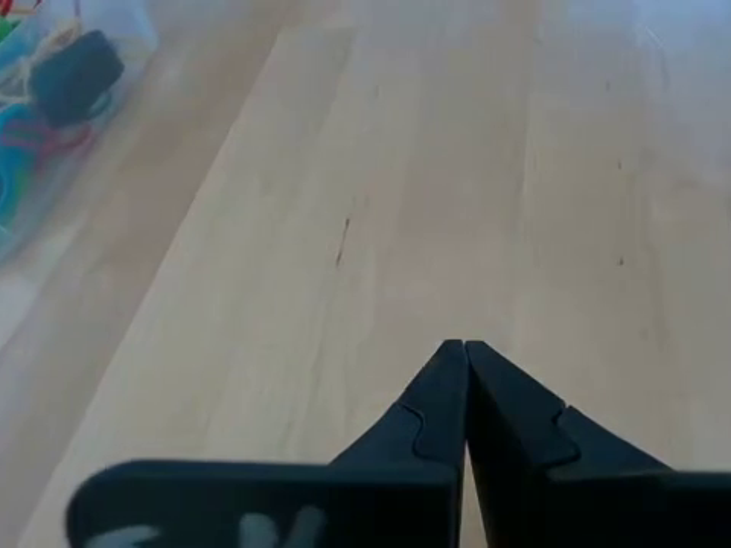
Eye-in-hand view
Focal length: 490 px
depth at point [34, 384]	18.1 cm
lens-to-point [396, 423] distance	6.8 cm
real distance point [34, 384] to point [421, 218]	15.0 cm
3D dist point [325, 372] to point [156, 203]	11.6 cm
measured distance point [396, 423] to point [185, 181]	18.9 cm
